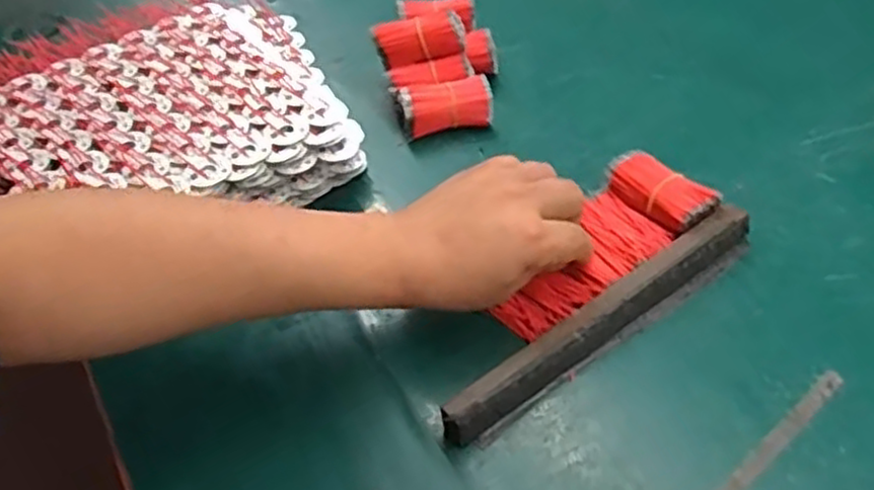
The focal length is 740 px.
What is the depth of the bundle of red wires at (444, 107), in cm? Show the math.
Edges: (399, 115), (493, 98)
Actual span ≈ 7.5 cm
Span in the image = sqrt((493 - 399)^2 + (115 - 98)^2) = 96 px
Distance from the camera = focal length * actual span / span in the image = 740 * 7.5 / 96 = 57.8 cm
